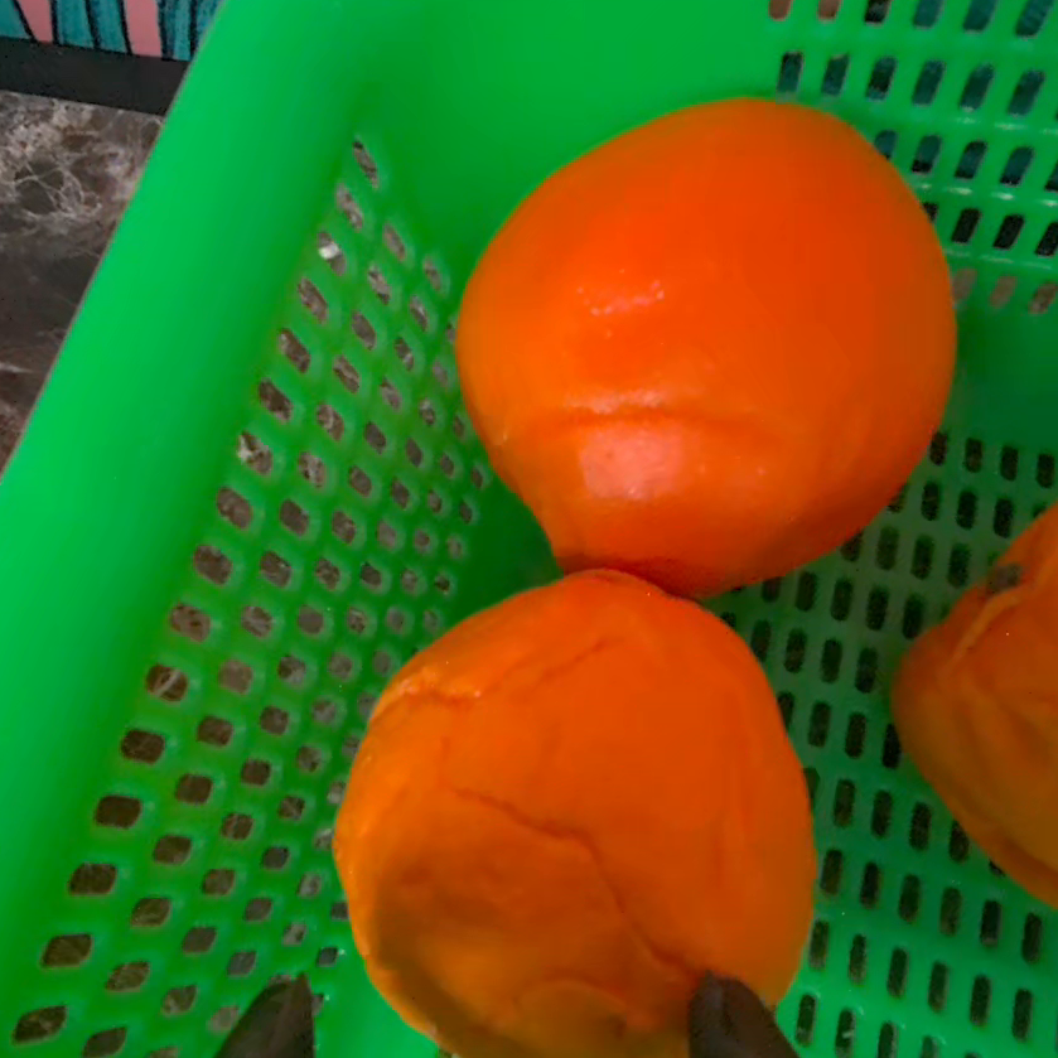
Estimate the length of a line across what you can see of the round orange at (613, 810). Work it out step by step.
Actual size ≈ 6.0 cm
Endpoints: (407, 1020), (757, 665)
Size in pixels = √((757 − 407)² + (1020 − 665)²) = 499 px
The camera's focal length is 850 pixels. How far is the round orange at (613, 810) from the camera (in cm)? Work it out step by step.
Depth = focal length × actual size ÷ size in pixels = 850 × 6.0 ÷ 499 = 10.2 cm
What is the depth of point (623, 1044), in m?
0.095
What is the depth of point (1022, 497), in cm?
16.5
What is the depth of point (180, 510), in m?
0.100
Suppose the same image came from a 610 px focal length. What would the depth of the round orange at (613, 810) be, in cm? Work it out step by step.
Depth = focal length × actual size ÷ size in pixels = 610 × 6.0 ÷ 499 = 7.3 cm
